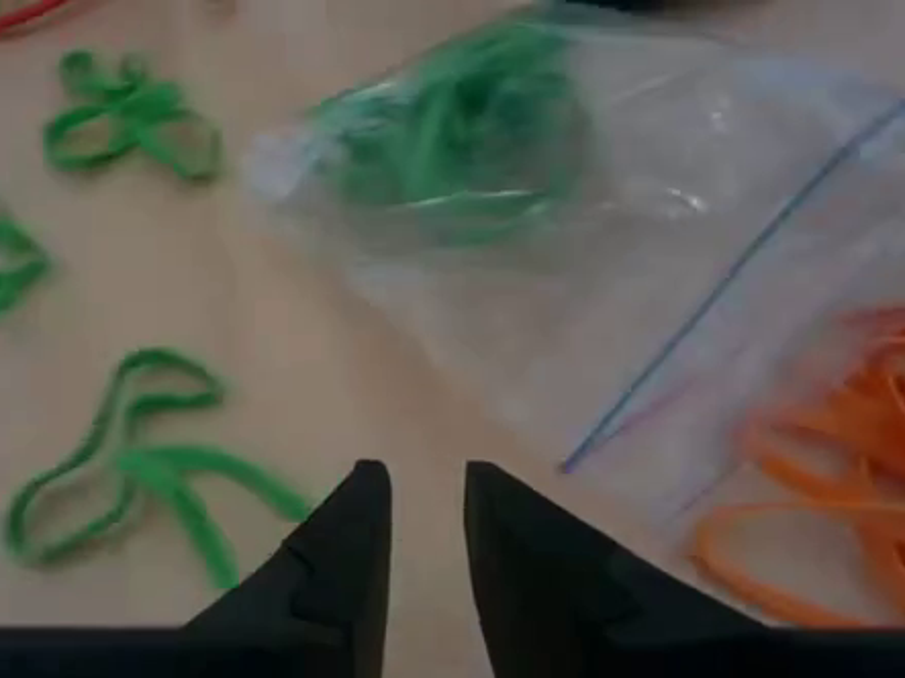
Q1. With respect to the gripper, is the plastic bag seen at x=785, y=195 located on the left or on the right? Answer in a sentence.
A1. The plastic bag seen at x=785, y=195 is positioned to the gripper's right.

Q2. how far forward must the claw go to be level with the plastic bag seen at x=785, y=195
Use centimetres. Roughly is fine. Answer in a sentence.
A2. The axial distance from the jaws to the plastic bag seen at x=785, y=195 is 13 cm.

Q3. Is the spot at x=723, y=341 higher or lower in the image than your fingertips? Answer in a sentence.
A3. The spot at x=723, y=341 is higher in the image.

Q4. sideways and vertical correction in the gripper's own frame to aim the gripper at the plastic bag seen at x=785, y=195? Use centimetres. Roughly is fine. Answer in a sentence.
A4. The in-plane displacement from the gripper axis to the plastic bag seen at x=785, y=195 amounts to 12 cm to the right and 4 cm up.

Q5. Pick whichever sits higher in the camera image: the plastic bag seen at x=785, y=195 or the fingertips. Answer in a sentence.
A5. In the camera image, the plastic bag seen at x=785, y=195 appears higher than the fingertips.

